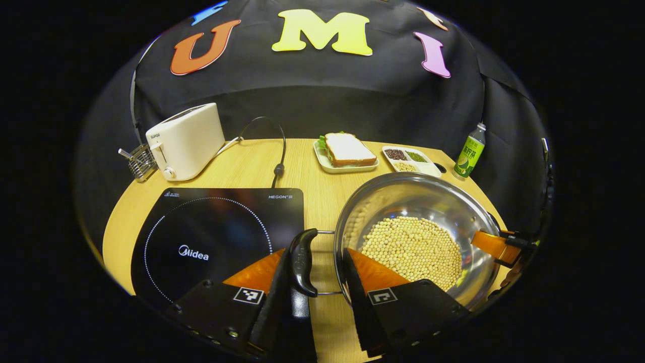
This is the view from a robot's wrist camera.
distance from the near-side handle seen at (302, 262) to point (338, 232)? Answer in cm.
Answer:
5.0 centimetres
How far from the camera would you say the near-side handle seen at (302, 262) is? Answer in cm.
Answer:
11.8 centimetres
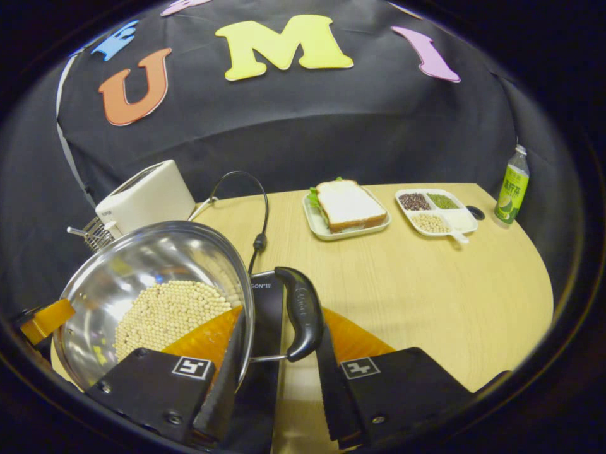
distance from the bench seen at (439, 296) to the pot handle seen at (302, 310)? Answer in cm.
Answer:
23.1 centimetres
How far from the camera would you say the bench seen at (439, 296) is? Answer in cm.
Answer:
22.6 centimetres
